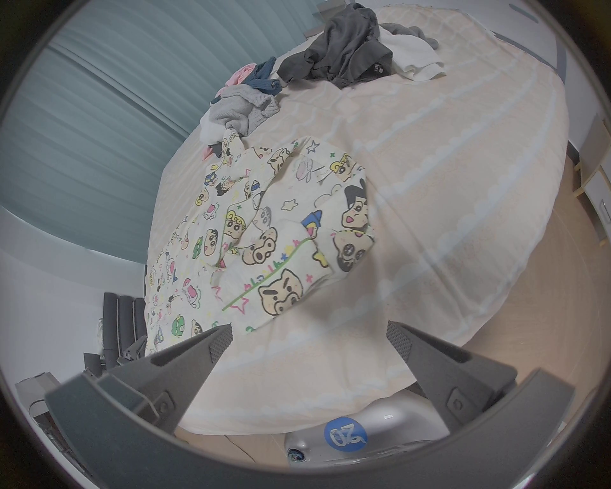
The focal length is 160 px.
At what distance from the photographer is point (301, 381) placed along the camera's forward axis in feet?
0.49

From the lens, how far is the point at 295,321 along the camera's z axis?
0.549 feet

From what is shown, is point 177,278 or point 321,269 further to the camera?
point 177,278

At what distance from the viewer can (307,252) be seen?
153 millimetres

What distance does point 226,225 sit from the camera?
0.24 metres

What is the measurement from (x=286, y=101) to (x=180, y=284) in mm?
512

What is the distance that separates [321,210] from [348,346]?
13.7cm

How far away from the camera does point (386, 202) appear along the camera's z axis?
0.16m

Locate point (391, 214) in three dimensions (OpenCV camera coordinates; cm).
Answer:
(8.7, -3.0, 15.3)

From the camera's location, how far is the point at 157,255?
0.46m

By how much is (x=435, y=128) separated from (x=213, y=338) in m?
0.31

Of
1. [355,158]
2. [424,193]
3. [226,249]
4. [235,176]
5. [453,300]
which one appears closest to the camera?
[453,300]

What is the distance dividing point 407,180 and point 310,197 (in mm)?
120

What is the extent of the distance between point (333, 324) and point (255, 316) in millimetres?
85

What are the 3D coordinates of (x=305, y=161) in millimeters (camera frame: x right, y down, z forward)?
(1, -124, 230)

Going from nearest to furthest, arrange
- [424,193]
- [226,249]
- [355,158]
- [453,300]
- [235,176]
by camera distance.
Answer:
1. [453,300]
2. [424,193]
3. [355,158]
4. [226,249]
5. [235,176]

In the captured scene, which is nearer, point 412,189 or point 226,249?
point 412,189

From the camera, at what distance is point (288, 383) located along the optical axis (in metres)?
0.15

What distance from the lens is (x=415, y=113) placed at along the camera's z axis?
0.18 m

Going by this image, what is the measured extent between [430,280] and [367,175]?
0.13 meters

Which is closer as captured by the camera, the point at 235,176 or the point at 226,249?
the point at 226,249

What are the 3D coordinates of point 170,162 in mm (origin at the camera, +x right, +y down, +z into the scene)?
(-939, -575, 874)

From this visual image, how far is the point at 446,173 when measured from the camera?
0.455ft
